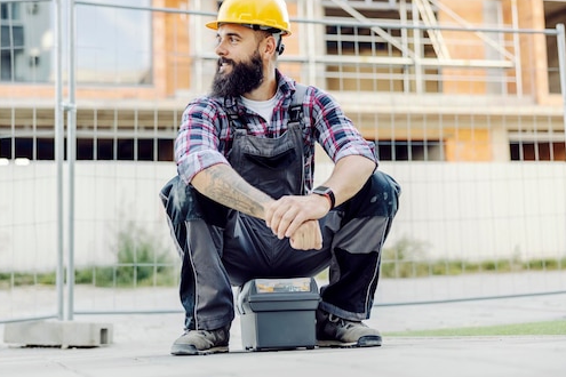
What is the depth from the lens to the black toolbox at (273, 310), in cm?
313.9
